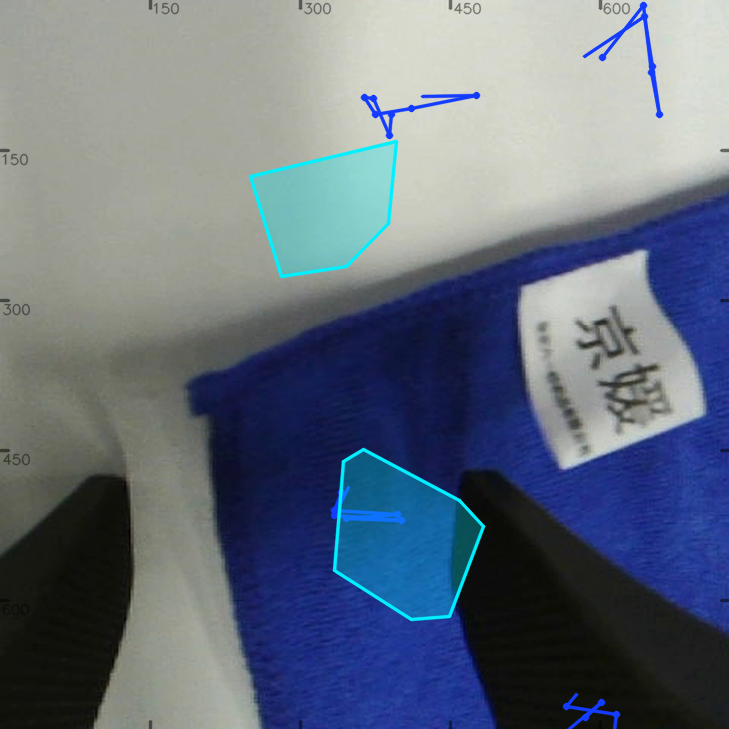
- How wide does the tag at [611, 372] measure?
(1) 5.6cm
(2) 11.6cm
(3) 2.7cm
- (3)
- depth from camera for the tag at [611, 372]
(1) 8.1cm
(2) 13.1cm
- (2)
